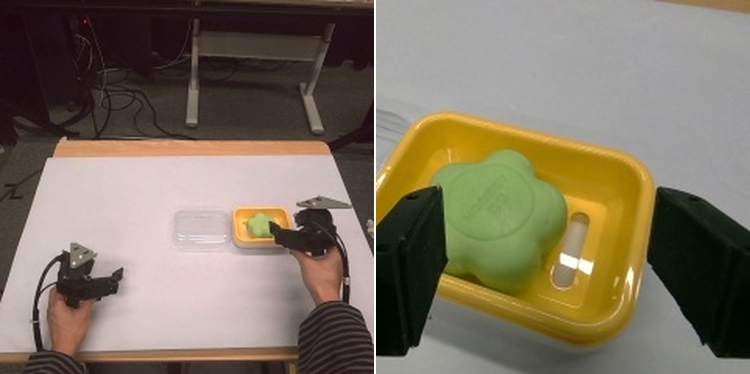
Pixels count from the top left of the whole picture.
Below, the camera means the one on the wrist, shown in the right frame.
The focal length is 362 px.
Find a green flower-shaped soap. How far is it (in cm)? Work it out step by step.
Location: (501, 216)
Opposite edges: (492, 153), (513, 292)
Size in pixels = √((513 − 492)² + (292 − 153)²) = 141 px
True size ≈ 6.4 cm
Distance = focal length × true size / size in pixels = 362 × 6.4 / 141 = 16.4 cm
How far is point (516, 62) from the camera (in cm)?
27.0
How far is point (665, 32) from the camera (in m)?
0.280
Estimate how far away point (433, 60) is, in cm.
27.5
